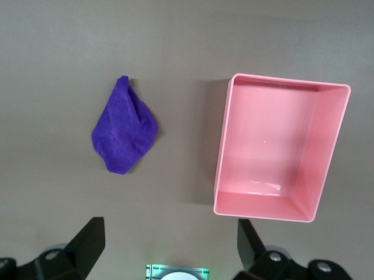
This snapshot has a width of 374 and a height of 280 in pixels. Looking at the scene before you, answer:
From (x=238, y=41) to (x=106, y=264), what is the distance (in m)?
0.749

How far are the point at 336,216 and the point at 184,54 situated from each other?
2.026 feet

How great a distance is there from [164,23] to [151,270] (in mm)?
709

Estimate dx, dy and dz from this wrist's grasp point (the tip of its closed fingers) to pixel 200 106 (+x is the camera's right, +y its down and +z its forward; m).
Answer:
(0.041, -0.146, 0.401)

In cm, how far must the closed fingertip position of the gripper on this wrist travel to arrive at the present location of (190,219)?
51.8

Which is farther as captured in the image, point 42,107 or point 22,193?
point 22,193

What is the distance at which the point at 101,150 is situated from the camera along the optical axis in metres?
0.573

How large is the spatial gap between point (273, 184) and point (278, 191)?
2.5 cm

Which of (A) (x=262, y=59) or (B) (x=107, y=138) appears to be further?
(B) (x=107, y=138)

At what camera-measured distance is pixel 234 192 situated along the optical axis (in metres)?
0.624

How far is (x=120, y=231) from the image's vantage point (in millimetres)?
670

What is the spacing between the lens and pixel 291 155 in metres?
0.593

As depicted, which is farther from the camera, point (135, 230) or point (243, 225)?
point (135, 230)

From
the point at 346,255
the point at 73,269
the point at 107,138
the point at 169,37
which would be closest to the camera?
the point at 73,269

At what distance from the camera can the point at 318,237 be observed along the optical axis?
66.4 cm

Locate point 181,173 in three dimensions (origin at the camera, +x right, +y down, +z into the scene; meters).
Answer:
(-0.017, 0.090, 0.616)

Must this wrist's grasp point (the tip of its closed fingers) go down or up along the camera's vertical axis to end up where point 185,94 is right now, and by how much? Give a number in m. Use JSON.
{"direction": "up", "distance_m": 0.174}

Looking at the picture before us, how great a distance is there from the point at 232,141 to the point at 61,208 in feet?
1.708

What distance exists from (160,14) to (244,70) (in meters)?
0.233

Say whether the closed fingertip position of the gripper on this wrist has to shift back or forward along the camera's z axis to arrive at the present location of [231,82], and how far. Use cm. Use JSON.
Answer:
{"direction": "forward", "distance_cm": 29.6}

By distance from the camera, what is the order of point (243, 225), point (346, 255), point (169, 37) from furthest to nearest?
point (346, 255)
point (169, 37)
point (243, 225)

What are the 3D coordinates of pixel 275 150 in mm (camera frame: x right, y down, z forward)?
(226, 24, 590)

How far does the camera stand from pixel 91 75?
1.800ft

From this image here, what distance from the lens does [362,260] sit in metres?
0.683

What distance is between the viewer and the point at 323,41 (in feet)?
1.702

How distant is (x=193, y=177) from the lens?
617mm

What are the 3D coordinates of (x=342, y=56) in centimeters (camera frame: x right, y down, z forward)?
(36.2, -20.0, 52.7)
